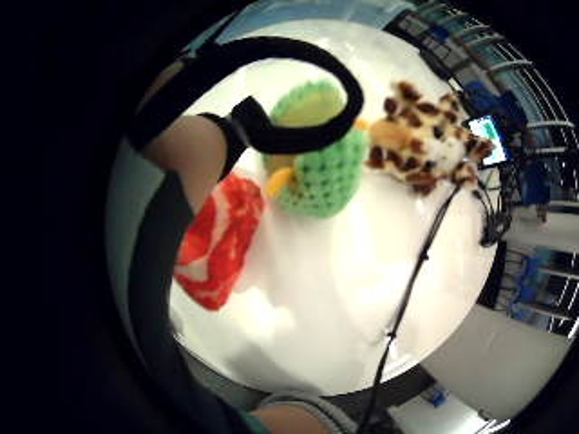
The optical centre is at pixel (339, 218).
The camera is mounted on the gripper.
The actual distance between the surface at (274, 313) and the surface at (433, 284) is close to 25.3 cm.
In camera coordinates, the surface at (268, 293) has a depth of 16.1 cm.
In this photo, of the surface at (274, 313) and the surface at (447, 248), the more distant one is the surface at (447, 248).
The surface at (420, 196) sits 20.5 cm from the camera.
